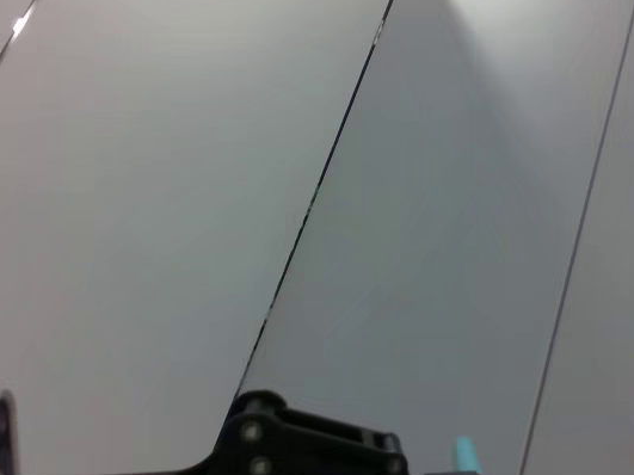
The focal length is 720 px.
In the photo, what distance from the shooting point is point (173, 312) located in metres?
0.83

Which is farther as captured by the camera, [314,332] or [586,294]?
[314,332]

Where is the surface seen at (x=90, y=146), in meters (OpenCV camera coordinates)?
(-0.240, -0.097, 0.775)

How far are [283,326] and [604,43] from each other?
0.46m

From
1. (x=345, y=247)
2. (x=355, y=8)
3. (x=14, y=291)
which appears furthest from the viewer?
(x=355, y=8)

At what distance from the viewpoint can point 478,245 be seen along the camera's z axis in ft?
2.31

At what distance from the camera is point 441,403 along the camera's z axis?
2.145ft

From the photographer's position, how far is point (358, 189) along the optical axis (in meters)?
0.86

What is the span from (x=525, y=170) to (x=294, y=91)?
35.0cm

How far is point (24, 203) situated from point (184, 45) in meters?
0.26

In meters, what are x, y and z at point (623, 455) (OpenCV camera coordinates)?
(0.223, 0.159, 0.525)

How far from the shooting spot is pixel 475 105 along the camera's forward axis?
0.80 metres

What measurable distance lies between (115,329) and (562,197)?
0.48 meters

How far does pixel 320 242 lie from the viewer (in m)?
0.87

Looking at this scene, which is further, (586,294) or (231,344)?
(231,344)

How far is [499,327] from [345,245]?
242 millimetres

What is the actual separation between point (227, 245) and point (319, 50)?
29.8 centimetres

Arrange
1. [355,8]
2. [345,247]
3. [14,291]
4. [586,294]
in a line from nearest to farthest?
[586,294] → [14,291] → [345,247] → [355,8]

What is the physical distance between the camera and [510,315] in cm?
64.4

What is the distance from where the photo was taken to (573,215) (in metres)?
0.65

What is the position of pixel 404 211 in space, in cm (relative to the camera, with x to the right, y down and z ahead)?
(9.7, -2.8, 79.7)

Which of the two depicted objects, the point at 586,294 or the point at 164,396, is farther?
the point at 164,396

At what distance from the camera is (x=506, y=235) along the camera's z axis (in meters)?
0.69
